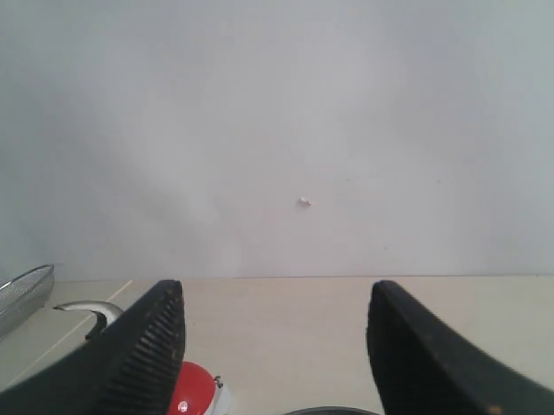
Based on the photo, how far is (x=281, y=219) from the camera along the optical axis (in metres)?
0.565

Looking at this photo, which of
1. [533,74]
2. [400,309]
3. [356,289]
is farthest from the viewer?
[356,289]

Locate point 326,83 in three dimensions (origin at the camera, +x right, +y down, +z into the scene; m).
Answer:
(0.052, -0.131, 0.457)

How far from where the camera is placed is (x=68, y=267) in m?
0.764

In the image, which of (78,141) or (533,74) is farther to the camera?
(78,141)

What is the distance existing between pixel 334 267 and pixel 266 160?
6.66 inches

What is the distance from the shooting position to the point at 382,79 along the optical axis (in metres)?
0.436

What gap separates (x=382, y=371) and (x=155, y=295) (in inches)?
2.28

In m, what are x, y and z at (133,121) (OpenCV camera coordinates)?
(-0.185, -0.112, 0.564)

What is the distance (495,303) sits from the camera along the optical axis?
44.0cm

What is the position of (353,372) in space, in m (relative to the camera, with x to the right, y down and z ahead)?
(0.073, 0.158, 0.429)

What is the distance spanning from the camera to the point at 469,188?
18.20 inches

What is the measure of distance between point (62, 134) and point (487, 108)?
53.9 centimetres

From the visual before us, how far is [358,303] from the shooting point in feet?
1.699

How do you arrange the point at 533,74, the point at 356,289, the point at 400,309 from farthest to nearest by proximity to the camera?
the point at 356,289 → the point at 533,74 → the point at 400,309

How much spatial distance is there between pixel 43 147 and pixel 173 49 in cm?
28.1

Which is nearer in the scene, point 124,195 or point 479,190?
point 479,190

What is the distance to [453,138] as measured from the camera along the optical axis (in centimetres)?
44.2

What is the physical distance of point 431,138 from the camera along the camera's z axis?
44.9 centimetres

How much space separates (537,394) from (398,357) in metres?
0.032

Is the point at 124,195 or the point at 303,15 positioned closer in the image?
the point at 303,15

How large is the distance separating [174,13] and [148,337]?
46.0 cm

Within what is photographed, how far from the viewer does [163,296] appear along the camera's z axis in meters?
0.104
